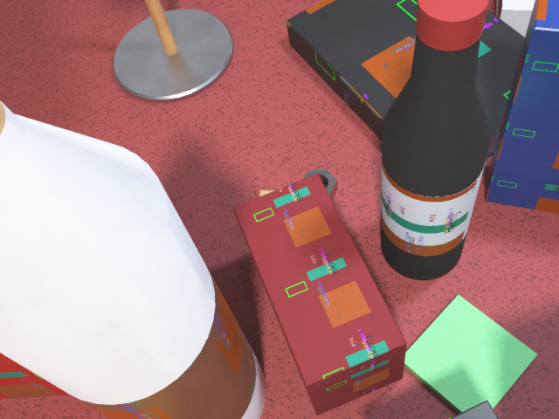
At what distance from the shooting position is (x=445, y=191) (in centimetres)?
34.5

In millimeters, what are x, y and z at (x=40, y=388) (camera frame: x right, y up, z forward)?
(-164, -122, 422)

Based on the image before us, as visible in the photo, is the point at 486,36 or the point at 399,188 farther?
the point at 486,36

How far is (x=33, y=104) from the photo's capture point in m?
0.59

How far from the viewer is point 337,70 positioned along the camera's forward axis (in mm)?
523

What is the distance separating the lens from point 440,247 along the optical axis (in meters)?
0.40

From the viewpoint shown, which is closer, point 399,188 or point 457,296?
point 399,188

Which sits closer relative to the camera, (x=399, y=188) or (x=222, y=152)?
(x=399, y=188)

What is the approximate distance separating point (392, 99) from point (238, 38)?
7.24 inches

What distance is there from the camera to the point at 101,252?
201 millimetres

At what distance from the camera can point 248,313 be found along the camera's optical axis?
1.486 feet

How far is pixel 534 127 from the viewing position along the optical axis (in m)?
0.39

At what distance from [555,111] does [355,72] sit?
188 millimetres

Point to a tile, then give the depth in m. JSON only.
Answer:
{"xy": [467, 357], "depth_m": 0.409}

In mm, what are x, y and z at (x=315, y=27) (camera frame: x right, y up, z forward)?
(32, 163, 553)

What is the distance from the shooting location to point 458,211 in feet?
1.22

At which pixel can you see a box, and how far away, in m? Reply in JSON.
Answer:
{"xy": [322, 294], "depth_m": 0.372}

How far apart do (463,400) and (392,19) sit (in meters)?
0.33

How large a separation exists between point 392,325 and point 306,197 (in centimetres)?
10.3
